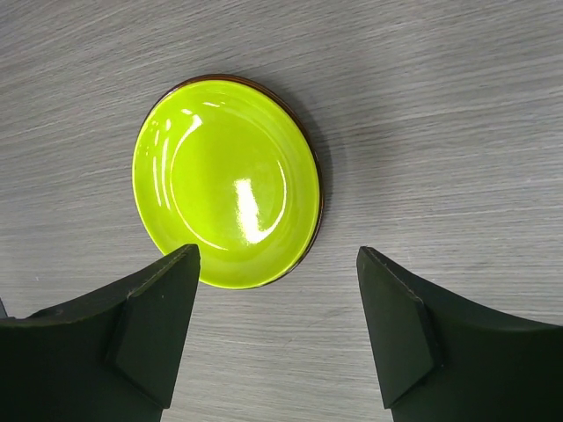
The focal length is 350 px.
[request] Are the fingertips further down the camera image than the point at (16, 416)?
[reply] No.
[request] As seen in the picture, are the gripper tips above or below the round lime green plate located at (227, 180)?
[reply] Below.
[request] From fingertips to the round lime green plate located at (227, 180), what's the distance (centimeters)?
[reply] 12.2 centimetres.
